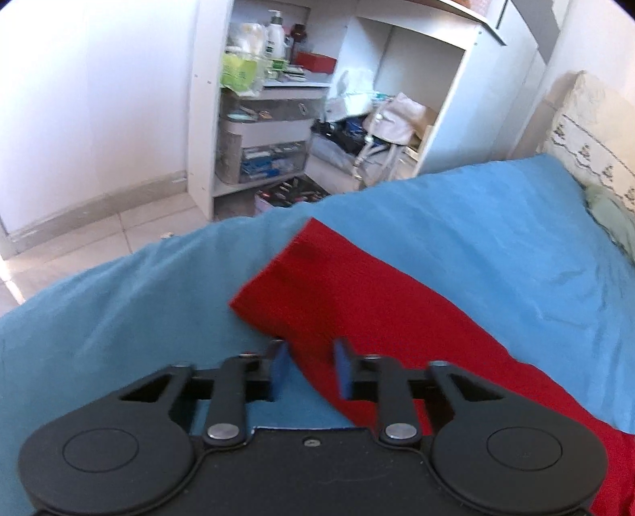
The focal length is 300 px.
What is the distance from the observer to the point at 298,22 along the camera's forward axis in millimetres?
688

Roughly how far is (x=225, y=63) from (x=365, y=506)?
74.1cm

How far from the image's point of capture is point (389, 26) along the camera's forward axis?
27.11 inches

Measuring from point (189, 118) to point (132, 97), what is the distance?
0.19m

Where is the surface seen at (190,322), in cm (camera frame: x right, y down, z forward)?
(-8.2, 4.0, 17.8)

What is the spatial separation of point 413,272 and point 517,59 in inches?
36.25

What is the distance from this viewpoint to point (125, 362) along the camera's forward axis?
0.485ft

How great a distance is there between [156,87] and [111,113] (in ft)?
0.47

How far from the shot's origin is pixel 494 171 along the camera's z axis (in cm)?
47.6

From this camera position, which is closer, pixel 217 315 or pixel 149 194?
pixel 217 315

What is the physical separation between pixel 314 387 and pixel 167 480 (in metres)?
0.13

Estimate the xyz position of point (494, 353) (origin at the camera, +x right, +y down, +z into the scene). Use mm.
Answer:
(136, 71, 194)

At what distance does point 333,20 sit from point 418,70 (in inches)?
10.83

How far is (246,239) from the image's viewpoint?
0.24 m

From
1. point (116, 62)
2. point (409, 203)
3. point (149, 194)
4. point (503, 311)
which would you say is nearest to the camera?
point (503, 311)

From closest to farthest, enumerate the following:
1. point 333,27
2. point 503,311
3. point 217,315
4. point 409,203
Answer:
point 217,315 → point 503,311 → point 409,203 → point 333,27

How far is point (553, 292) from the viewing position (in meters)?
0.30

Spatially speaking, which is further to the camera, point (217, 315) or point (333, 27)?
point (333, 27)

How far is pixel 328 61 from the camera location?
2.289ft

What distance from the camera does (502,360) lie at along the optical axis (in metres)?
0.19

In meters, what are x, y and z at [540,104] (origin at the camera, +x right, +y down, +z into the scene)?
(1.064, -0.762, 1.006)

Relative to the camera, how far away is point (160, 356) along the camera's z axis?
15.8 cm

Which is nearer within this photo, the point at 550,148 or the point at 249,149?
the point at 249,149
